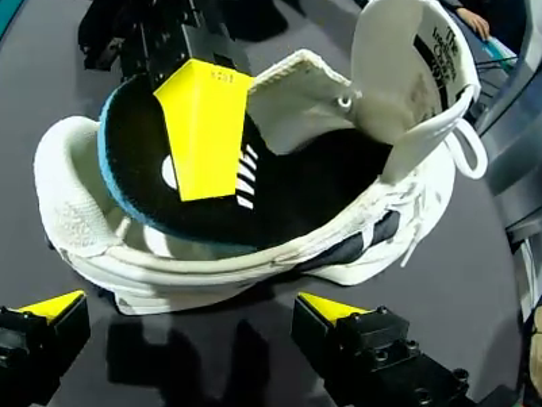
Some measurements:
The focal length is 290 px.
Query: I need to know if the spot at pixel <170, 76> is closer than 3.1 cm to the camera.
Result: no
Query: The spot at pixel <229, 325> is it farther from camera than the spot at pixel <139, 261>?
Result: yes
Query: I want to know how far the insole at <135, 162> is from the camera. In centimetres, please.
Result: 7.8 cm
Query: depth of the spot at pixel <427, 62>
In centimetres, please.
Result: 9.5 cm
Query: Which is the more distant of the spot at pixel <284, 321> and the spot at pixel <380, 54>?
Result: the spot at pixel <284, 321>
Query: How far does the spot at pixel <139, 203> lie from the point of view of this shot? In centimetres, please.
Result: 7.7 cm
